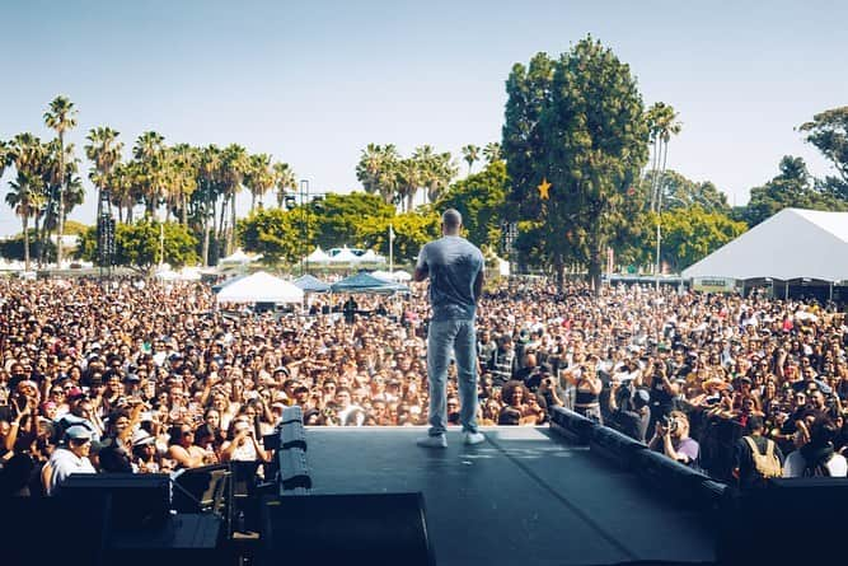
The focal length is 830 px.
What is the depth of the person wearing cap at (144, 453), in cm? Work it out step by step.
Opposite edges: (140, 429), (146, 472)
True size ≈ 38.3 cm
Size in the image = √((146 − 140)² + (472 − 429)²) = 43 px
Depth = focal length × true size / size in the image = 830 × 38.3 / 43 = 739.3 cm
